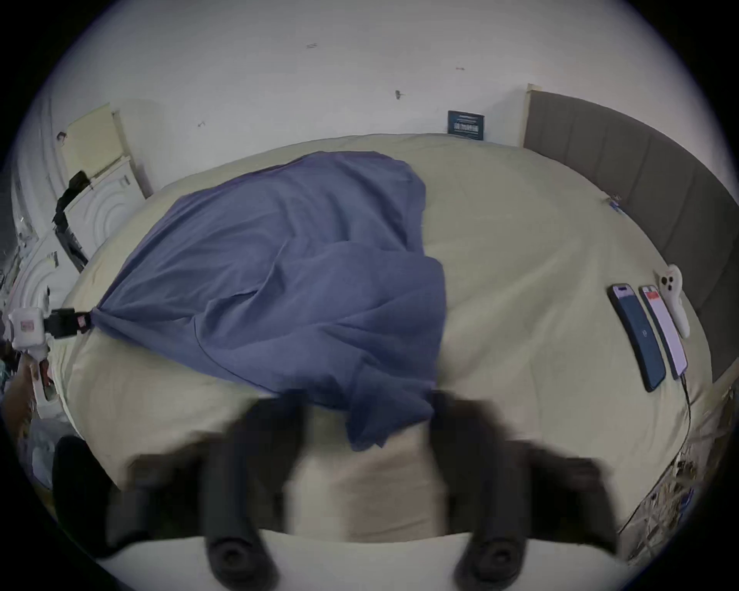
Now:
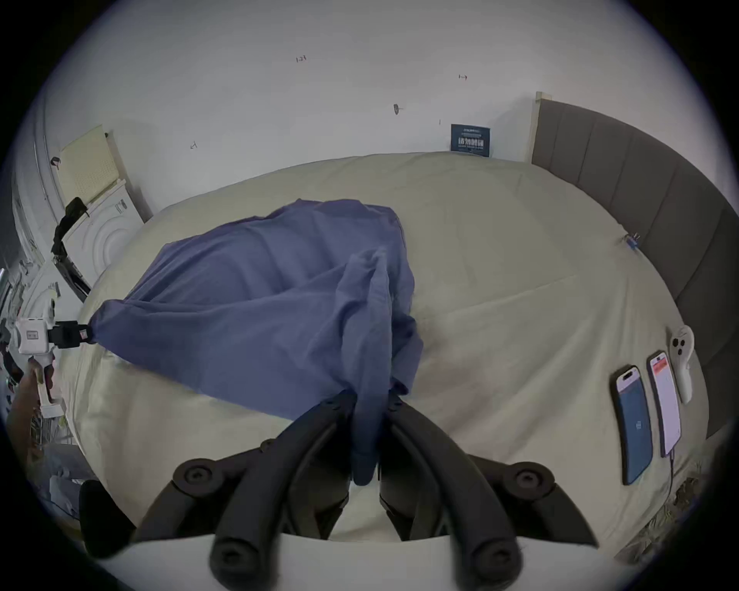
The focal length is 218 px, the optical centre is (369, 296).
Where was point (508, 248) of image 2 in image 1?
[502, 190]
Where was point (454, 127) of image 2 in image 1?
[450, 113]
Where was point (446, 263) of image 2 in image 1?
[450, 194]
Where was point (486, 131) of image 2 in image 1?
[480, 117]
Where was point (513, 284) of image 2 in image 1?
[508, 210]
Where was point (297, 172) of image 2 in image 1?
[304, 146]
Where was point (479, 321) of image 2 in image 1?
[483, 227]
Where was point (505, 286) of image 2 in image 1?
[501, 210]
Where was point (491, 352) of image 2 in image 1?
[498, 246]
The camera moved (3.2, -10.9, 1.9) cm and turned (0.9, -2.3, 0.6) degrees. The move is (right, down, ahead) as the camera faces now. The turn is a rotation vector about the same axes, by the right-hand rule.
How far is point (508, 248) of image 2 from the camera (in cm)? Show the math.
Match in image 1: (502, 190)
Lens distortion: too large to triangulate
Estimated depth: about 27.8 cm
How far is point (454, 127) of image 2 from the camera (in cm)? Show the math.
Match in image 1: (450, 113)
Lens distortion: too large to triangulate
Estimated depth: about 66.3 cm
